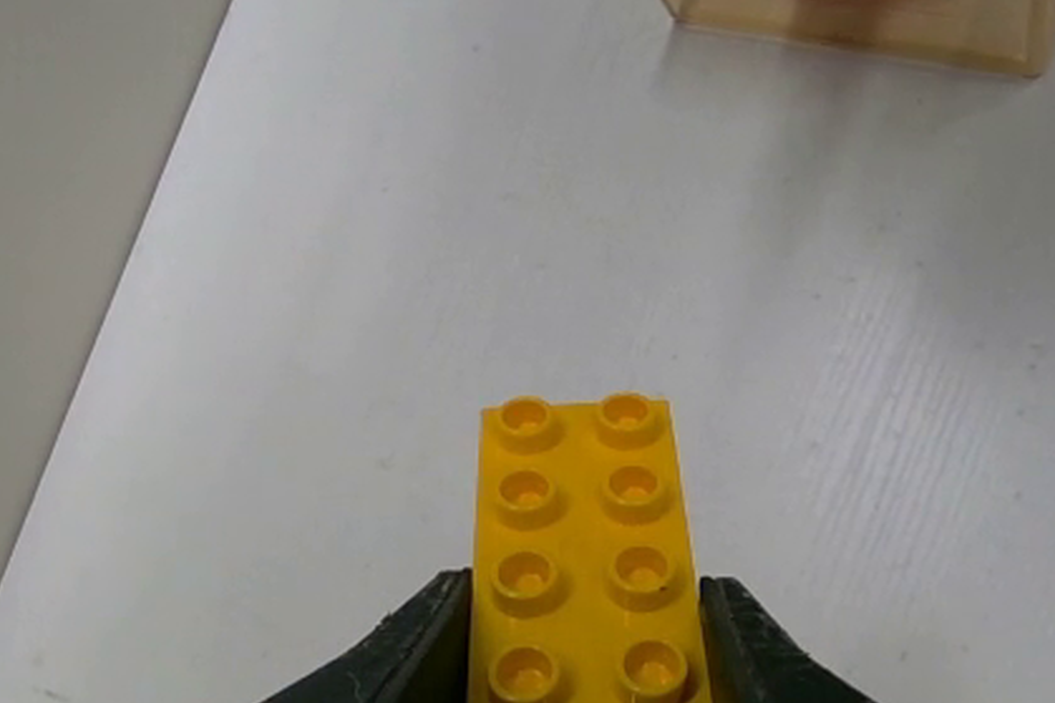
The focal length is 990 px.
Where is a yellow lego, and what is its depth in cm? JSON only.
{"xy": [587, 676], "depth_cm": 12.8}
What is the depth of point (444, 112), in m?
0.442
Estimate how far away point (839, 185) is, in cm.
37.0
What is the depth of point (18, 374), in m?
0.472
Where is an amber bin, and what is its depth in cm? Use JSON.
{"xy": [990, 8], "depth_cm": 32.5}
